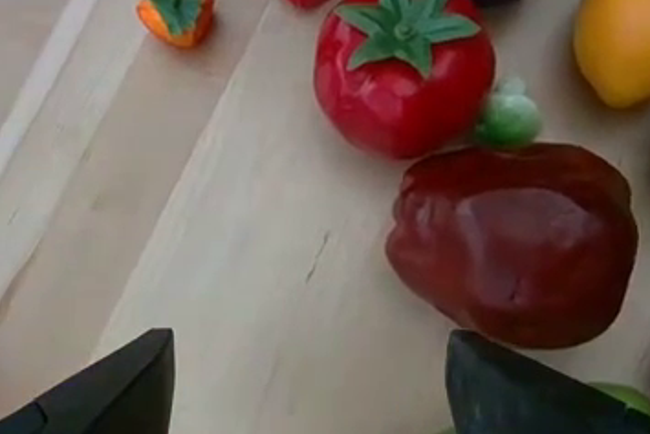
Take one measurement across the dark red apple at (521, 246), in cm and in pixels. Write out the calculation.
Physical size ≈ 8.2 cm
Edge pixels: (385, 246), (636, 246)
Apparent size = 636 − 385 = 251 px
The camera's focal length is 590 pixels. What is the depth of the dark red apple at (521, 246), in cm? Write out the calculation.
Distance = focal length × physical size / apparent size = 590 × 8.2 / 251 = 19.3 cm
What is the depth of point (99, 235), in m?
0.281
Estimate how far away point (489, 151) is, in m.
0.220
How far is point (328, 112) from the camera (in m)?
0.235
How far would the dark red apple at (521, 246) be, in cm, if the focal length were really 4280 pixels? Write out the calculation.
Distance = focal length × physical size / apparent size = 4280 × 8.2 / 251 = 139.8 cm
